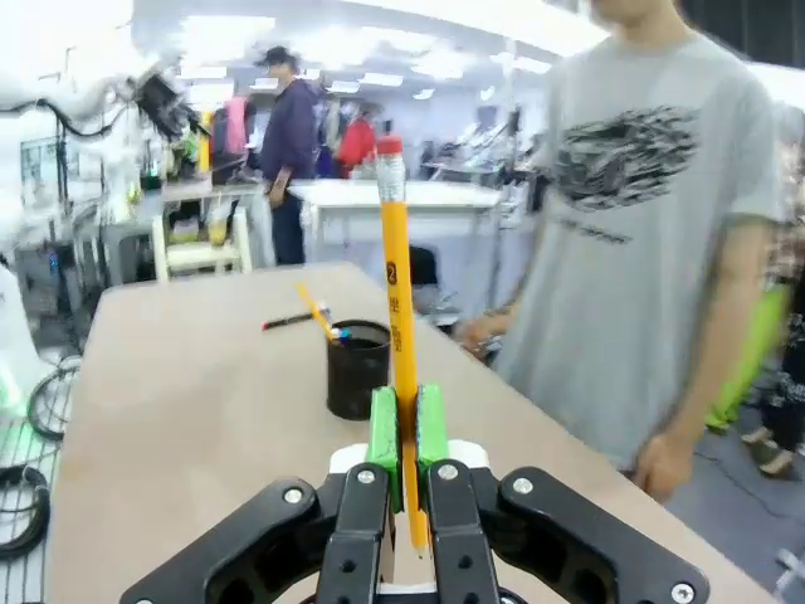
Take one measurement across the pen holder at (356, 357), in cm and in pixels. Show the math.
Physical size ≈ 12.3 cm
Edges: (358, 320), (358, 419)
Size in pixels = 419 - 320 = 99 px
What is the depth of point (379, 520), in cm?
8.8
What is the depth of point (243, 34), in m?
3.666
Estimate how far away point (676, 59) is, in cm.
42.7
